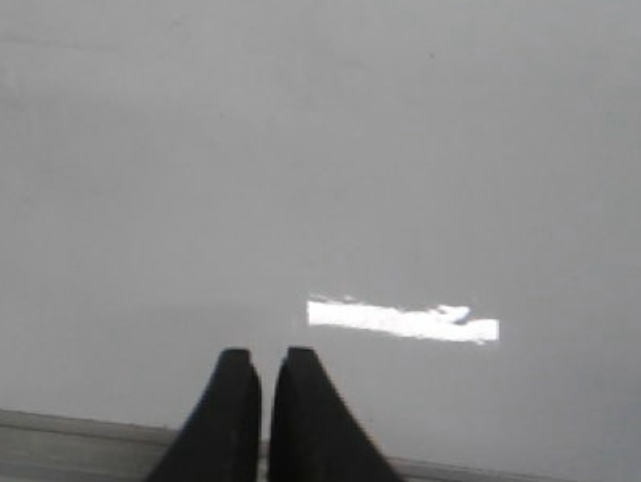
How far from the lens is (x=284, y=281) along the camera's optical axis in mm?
154

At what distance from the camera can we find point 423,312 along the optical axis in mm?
156

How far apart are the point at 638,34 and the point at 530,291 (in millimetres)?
57

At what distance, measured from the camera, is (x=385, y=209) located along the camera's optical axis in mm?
157

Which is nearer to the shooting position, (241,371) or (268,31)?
(241,371)

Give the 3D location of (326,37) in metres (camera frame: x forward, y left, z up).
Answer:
(0.157, -0.001, 0.041)

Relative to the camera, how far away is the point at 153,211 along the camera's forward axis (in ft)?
0.501

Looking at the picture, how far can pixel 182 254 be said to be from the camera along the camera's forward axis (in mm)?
153

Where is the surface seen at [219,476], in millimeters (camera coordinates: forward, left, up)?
(80, 10, -23)

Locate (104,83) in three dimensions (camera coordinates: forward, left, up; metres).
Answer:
(0.150, 0.042, 0.031)

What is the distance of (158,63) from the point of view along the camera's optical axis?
151 millimetres

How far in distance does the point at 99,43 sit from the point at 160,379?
66 millimetres

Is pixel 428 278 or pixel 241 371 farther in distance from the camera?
pixel 428 278

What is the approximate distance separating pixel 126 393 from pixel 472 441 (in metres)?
0.065

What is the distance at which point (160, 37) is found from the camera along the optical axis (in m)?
0.151

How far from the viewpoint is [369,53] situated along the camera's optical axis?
0.517 ft

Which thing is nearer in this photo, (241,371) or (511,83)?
(241,371)

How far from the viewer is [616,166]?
16.1 cm

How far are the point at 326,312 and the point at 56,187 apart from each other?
0.058m
